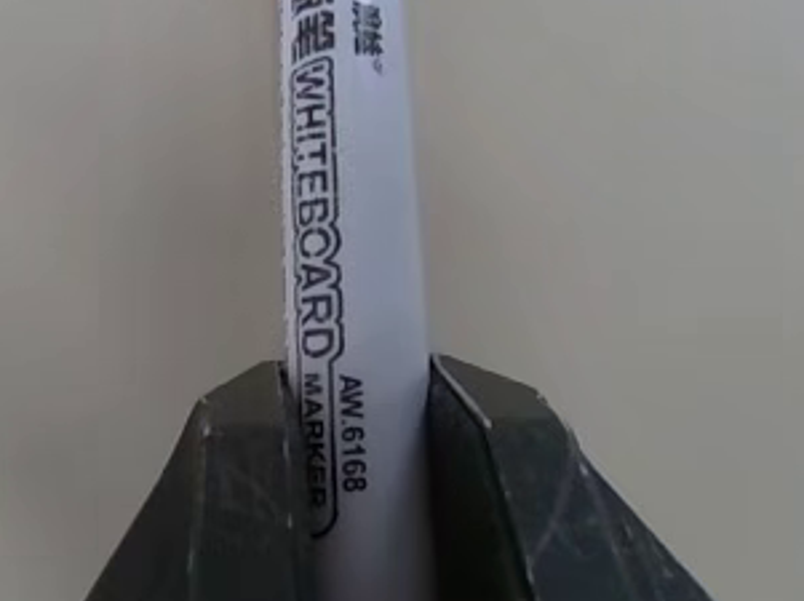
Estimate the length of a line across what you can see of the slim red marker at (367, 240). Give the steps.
Physical span ~ 1.2 cm
Edges: (285, 247), (418, 237)
Span in the image = sqrt((418 - 285)**2 + (247 - 237)**2) = 133 px
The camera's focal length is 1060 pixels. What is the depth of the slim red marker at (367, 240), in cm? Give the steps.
Distance from the camera = focal length * physical span / span in the image = 1060 * 1.2 / 133 = 9.6 cm
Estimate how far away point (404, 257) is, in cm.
9.6
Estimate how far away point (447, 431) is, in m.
0.084
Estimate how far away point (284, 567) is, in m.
0.067
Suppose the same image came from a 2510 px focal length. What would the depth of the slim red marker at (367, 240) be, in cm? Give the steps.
Distance from the camera = focal length * physical span / span in the image = 2510 * 1.2 / 133 = 22.6 cm
